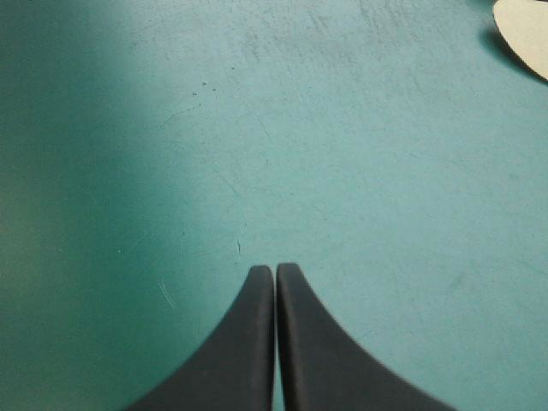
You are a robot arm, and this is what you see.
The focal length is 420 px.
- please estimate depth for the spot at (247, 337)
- Around 8 cm.
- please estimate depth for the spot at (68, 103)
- Around 28 cm.
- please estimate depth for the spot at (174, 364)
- Around 21 cm.
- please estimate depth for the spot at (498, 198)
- Around 27 cm.
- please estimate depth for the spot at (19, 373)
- Around 21 cm.
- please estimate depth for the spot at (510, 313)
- Around 24 cm.
